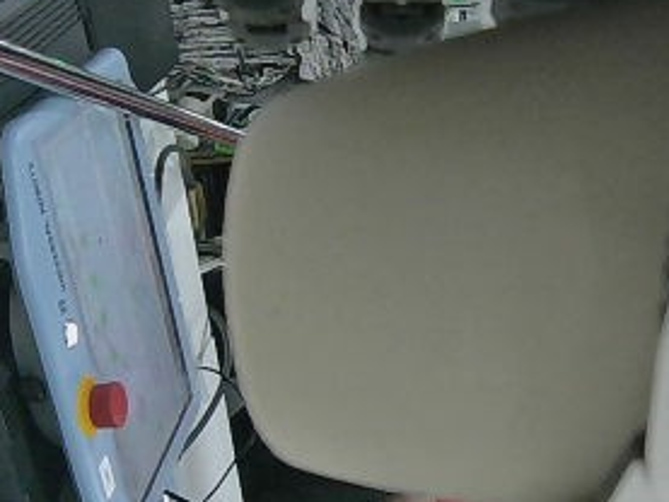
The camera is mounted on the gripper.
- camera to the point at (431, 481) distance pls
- ~12 cm
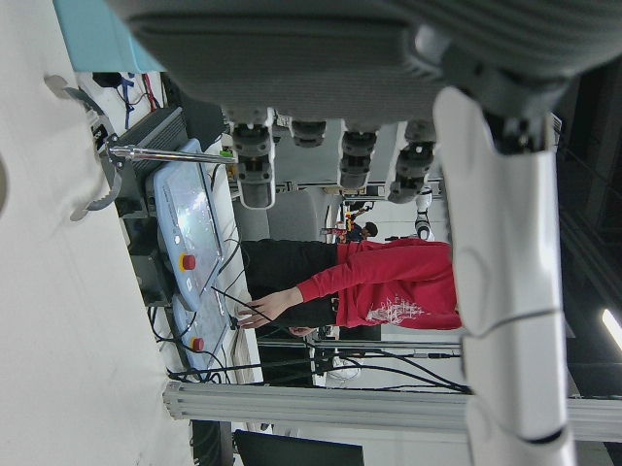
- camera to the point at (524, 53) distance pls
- ~6 cm
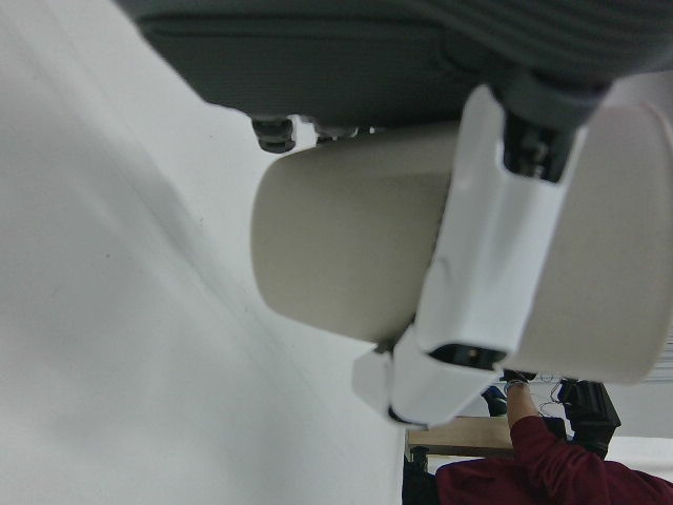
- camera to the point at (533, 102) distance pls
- ~7 cm
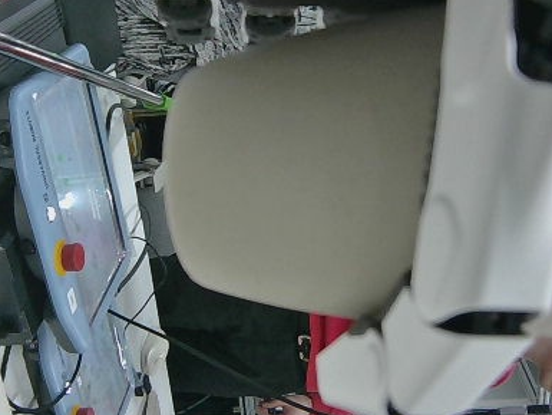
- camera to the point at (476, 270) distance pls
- ~9 cm
